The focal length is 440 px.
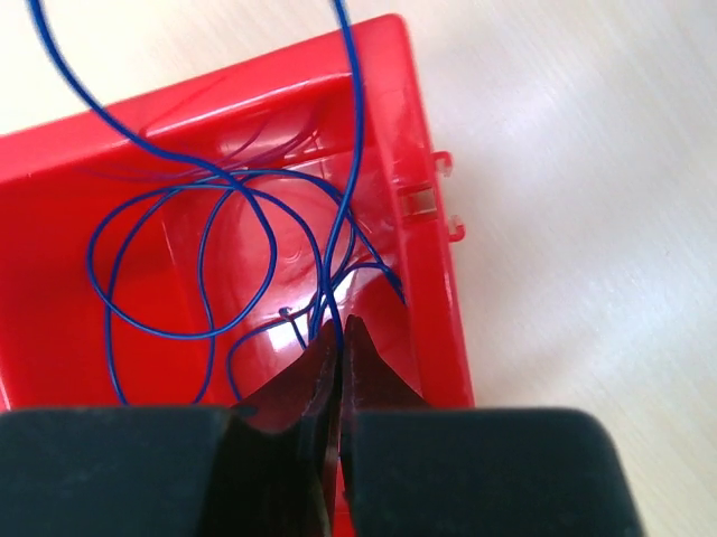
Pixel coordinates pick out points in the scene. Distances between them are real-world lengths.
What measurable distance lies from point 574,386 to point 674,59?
11.5 cm

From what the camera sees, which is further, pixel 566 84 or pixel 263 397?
pixel 566 84

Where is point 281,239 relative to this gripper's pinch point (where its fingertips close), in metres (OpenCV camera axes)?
(-0.026, -0.032, 0.025)

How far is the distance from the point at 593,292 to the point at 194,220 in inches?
6.10

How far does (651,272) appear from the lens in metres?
0.152

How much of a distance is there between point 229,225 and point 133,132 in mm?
67

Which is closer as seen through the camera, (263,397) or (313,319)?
(263,397)

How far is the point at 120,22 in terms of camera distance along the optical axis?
0.178m

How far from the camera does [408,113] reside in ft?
0.329

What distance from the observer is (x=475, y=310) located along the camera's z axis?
166 millimetres

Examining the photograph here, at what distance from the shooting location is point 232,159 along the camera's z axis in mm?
150

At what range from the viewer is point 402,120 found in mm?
101

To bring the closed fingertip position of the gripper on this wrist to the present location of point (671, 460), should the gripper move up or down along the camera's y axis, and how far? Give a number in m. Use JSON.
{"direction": "down", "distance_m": 0.050}

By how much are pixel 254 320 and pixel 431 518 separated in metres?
0.160

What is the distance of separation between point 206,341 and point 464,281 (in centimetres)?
10.9

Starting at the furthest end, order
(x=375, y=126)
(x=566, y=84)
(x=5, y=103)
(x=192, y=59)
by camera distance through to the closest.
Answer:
(x=5, y=103), (x=192, y=59), (x=566, y=84), (x=375, y=126)

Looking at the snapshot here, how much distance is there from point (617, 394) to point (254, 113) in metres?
0.156

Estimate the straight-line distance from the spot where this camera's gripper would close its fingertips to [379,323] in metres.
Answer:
0.027

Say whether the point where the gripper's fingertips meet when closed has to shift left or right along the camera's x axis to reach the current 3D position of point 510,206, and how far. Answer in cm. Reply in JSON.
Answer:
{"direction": "right", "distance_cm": 5.9}

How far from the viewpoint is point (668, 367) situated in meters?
0.155

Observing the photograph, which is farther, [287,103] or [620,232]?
[620,232]

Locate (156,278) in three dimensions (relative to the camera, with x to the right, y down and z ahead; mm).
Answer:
(-82, 3, 177)

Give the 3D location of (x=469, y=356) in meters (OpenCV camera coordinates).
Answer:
(0.042, 0.033, 0.169)

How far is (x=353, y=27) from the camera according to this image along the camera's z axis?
0.330 ft

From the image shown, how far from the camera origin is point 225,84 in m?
0.108

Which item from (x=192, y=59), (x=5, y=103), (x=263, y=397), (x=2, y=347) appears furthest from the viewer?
(x=5, y=103)

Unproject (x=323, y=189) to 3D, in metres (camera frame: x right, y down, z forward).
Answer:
(-0.014, -0.031, 0.167)
